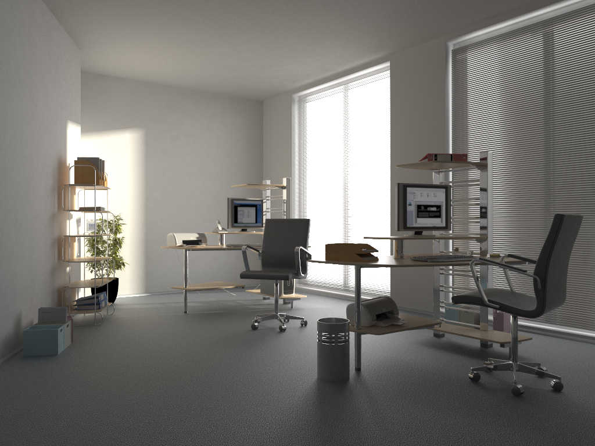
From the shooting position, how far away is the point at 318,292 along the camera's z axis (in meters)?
7.19

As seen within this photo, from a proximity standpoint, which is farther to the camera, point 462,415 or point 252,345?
point 252,345

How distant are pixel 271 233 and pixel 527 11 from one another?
319 centimetres

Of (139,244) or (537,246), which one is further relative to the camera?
(139,244)

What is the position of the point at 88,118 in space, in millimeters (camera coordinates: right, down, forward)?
(-2744, -1378, 6770)

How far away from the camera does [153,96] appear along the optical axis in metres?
7.29

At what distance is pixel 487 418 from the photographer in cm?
262

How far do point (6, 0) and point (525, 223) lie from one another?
4699 mm

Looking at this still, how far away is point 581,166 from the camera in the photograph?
441 cm

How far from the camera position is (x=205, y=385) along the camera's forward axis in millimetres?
3161

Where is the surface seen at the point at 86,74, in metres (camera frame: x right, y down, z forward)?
(-2.76, -1.95, 6.76)

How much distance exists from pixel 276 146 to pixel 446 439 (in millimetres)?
6185

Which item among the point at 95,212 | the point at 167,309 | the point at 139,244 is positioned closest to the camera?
the point at 95,212

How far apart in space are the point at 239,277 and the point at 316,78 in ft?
10.7

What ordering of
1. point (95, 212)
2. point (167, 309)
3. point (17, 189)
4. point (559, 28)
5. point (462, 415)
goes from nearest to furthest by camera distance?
point (462, 415) < point (17, 189) < point (559, 28) < point (95, 212) < point (167, 309)

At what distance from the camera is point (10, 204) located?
153 inches

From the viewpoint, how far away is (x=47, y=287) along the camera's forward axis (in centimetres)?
476

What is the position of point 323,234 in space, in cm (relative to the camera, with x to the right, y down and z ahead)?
(37, 16, 722)

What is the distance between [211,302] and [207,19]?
335 centimetres

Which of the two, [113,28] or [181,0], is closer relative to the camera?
[181,0]

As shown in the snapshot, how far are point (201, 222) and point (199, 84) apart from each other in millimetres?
2011

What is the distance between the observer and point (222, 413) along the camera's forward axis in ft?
8.84

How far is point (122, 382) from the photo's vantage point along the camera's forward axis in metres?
3.21
